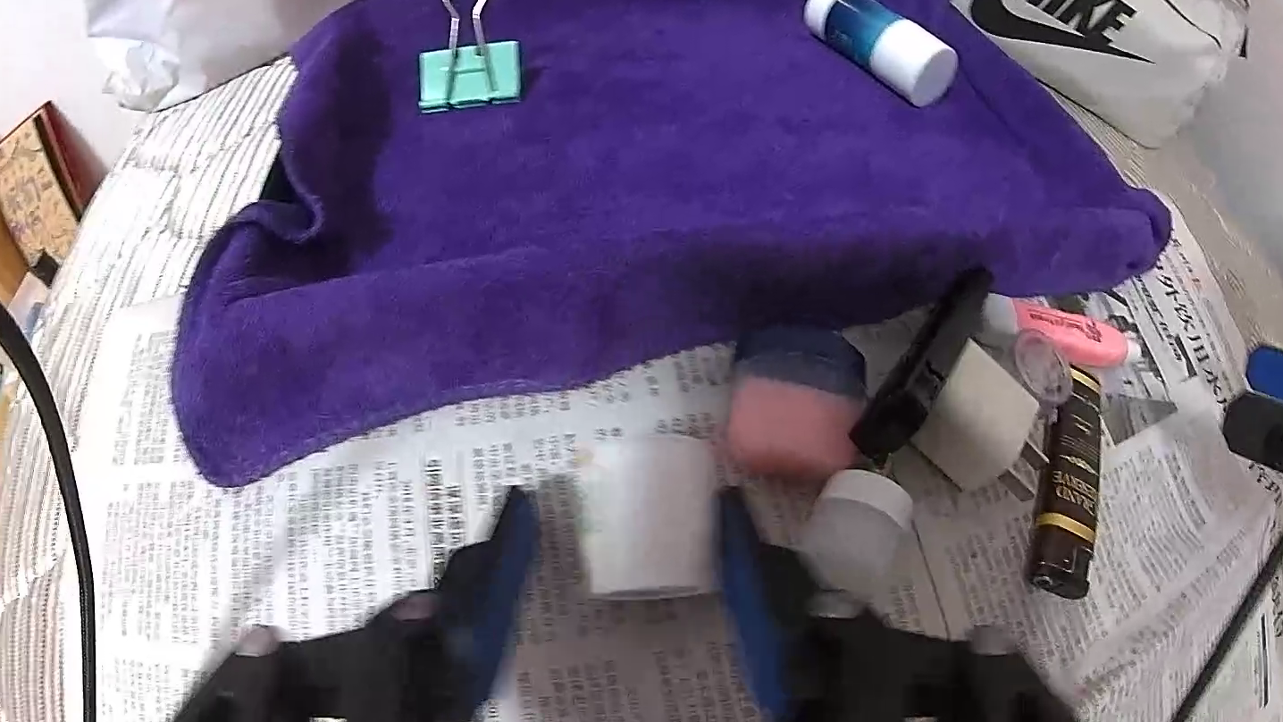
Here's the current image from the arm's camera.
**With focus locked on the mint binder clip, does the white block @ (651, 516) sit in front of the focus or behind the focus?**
in front of the focus

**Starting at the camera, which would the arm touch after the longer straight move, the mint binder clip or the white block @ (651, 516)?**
the mint binder clip

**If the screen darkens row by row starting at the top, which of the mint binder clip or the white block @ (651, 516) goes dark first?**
the mint binder clip

